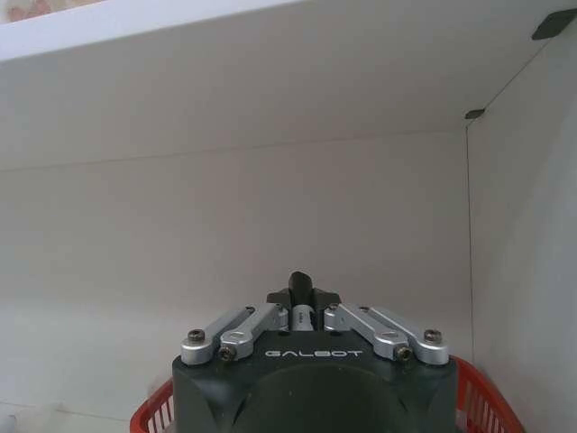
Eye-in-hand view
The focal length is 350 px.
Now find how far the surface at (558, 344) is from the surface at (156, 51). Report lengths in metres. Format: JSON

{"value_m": 0.236}

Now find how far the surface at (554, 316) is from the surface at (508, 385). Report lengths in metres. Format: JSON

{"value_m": 0.095}

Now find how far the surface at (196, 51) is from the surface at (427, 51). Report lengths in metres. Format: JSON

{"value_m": 0.112}

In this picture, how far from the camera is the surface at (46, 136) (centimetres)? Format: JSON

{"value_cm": 31.2}

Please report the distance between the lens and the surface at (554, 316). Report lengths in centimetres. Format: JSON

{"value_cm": 17.1}

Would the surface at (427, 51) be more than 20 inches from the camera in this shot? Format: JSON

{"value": false}

